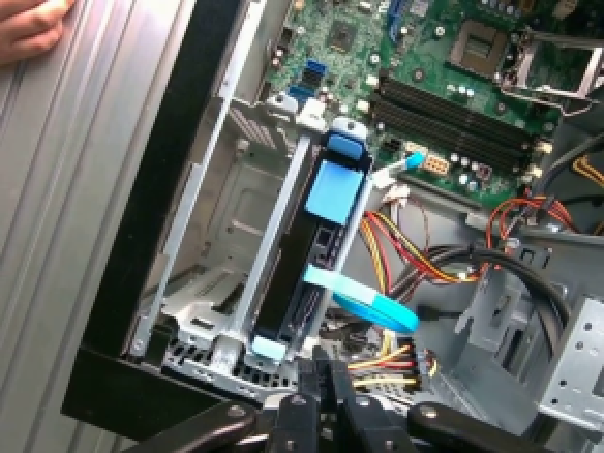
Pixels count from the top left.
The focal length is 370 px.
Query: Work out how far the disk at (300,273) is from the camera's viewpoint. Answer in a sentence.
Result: From the lens, the disk at (300,273) is about 0.186 m away.
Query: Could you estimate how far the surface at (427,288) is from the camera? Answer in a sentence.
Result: As far as I can tell, the surface at (427,288) is 0.336 m from the camera.
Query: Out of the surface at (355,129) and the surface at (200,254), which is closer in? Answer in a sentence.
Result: The nearer to the camera, of the surface at (355,129) and the surface at (200,254), is the surface at (355,129).
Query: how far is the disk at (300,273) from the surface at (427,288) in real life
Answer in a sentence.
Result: Going straight from the surface at (427,288) to the disk at (300,273) covers 0.191 m.
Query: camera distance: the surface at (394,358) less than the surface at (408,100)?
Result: Yes
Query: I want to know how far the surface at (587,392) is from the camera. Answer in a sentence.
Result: The z-distance from the camera to the surface at (587,392) is 0.179 m.
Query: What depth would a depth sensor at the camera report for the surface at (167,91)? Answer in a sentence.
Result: The photo places the surface at (167,91) at a depth of 0.161 m.
